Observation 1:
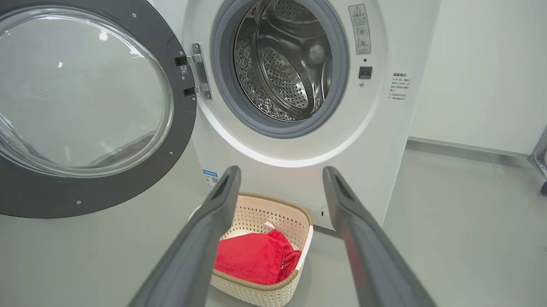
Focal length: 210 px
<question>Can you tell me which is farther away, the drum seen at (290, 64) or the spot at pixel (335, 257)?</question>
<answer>That's the drum seen at (290, 64).</answer>
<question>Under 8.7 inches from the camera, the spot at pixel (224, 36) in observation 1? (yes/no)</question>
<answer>no</answer>
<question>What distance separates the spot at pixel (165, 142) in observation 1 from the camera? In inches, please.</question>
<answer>The camera is 18.3 inches from the spot at pixel (165, 142) in observation 1.</answer>
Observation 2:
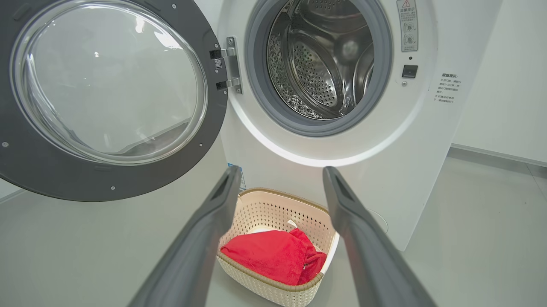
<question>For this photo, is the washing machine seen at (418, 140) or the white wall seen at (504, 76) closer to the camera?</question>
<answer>That's the washing machine.</answer>
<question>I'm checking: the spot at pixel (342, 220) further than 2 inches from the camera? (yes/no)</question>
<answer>yes</answer>
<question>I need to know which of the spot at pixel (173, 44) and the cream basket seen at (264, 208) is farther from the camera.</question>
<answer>My answer is the cream basket seen at (264, 208).</answer>
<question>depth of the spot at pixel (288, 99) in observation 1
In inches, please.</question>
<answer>32.6 inches or so.</answer>
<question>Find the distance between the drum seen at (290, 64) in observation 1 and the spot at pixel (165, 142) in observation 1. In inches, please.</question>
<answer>Somewhere around 20.3 inches.</answer>
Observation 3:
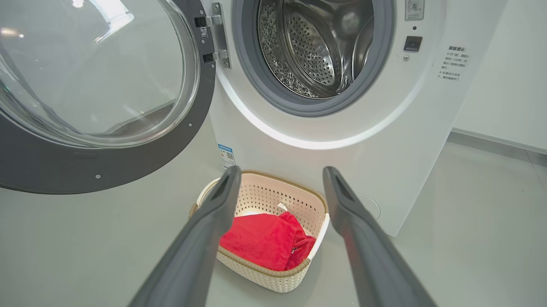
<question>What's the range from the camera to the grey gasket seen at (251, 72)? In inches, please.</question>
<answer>Around 18.8 inches.</answer>
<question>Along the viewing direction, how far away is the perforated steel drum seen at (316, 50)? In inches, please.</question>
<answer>It's roughly 27.5 inches from the lens.</answer>
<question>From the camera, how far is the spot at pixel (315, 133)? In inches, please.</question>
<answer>Roughly 18.7 inches.</answer>
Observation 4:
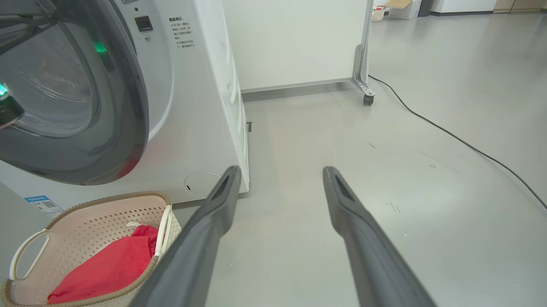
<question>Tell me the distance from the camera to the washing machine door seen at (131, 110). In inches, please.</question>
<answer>Looks like 11.0 inches.</answer>
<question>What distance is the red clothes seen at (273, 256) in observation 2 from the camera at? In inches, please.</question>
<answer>The depth is 17.7 inches.</answer>
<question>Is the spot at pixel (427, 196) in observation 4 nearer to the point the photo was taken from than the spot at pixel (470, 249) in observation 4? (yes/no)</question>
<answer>no</answer>
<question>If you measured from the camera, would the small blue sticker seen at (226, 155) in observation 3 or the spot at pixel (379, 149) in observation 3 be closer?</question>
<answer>It's the spot at pixel (379, 149) in observation 3.</answer>
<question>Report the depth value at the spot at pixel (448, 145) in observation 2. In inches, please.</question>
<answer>I'd estimate 13.8 inches.</answer>
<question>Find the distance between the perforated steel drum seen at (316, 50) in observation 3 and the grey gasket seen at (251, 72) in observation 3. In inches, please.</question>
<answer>That's roughly 13.1 inches.</answer>
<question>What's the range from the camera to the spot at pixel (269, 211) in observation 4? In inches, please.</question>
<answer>About 21.9 inches from the camera.</answer>
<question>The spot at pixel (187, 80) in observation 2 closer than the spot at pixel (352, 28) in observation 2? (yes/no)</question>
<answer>yes</answer>
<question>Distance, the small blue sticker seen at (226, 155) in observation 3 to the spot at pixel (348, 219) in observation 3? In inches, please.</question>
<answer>About 24.7 inches.</answer>
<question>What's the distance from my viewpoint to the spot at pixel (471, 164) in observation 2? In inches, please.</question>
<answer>Close to 32.9 inches.</answer>
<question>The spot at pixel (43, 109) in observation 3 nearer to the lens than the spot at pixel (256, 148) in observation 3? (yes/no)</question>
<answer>yes</answer>
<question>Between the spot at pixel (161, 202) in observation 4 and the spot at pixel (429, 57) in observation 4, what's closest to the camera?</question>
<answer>The spot at pixel (161, 202) in observation 4 is the nearer one.</answer>
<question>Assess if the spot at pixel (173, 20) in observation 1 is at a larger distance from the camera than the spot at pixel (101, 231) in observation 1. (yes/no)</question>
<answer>no</answer>
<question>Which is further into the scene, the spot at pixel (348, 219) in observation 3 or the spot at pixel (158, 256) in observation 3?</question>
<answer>Probably the spot at pixel (158, 256) in observation 3.</answer>
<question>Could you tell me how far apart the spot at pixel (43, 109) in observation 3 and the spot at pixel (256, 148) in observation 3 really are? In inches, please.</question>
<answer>They're about 16.2 inches apart.</answer>
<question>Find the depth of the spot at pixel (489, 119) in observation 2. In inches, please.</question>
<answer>I'd say 29.1 inches.</answer>
